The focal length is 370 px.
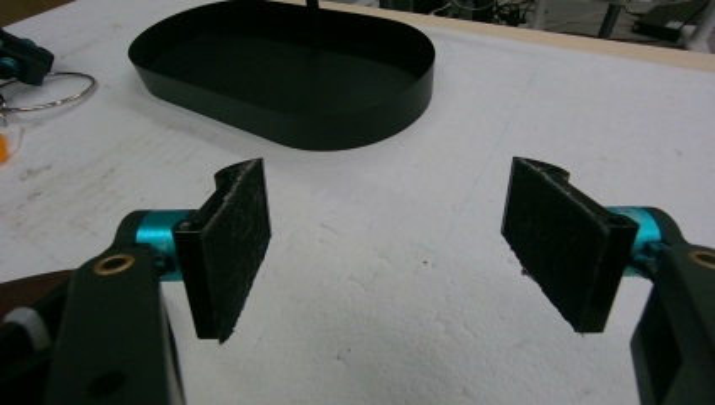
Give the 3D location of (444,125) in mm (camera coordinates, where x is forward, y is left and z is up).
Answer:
(261, -62, 54)

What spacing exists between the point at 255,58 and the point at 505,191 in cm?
27.5

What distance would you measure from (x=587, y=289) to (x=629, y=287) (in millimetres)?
121

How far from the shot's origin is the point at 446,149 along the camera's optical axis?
24.3 centimetres

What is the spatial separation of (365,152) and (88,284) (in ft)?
0.656

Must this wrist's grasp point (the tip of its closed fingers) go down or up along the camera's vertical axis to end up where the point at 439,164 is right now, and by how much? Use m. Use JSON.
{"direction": "up", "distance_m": 0.030}

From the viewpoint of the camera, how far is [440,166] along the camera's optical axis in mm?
233

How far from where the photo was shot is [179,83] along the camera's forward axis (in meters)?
0.286

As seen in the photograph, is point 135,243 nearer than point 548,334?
Yes

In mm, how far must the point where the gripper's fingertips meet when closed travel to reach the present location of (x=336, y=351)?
77

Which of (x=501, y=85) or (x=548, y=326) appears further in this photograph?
(x=501, y=85)

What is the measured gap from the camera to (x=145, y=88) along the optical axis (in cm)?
34.2

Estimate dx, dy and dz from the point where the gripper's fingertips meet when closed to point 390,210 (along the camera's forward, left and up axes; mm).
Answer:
(99, -10, 2)

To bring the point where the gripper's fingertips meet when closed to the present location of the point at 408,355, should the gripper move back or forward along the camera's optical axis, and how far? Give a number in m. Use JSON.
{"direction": "forward", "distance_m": 0.043}

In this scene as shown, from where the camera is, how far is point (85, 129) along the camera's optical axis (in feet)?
0.998

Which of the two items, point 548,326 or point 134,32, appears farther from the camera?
point 134,32

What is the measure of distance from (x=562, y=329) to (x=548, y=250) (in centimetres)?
9.1

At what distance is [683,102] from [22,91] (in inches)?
22.54

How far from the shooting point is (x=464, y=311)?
0.546 ft

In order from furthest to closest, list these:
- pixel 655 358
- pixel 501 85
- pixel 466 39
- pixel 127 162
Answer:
pixel 466 39 > pixel 501 85 > pixel 127 162 > pixel 655 358

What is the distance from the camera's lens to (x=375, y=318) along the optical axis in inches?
6.63

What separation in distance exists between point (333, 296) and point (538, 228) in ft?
0.361

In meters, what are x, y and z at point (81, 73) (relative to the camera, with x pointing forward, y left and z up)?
(0.375, 0.284, 0.132)

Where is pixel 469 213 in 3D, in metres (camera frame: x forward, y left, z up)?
(0.204, -0.063, -0.006)

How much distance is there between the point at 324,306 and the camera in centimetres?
17.5

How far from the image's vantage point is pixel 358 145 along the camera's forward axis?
0.825ft

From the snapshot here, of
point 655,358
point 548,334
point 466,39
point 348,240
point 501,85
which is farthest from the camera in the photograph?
point 466,39
